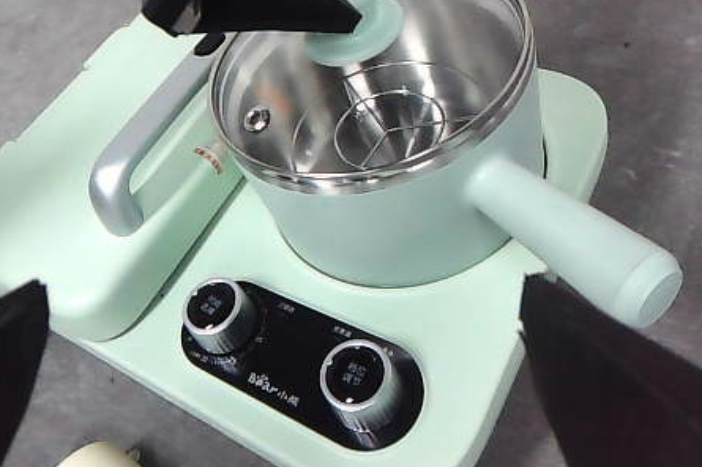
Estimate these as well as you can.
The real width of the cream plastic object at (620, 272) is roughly 0.028 meters.
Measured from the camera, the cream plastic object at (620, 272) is 0.253 meters away.
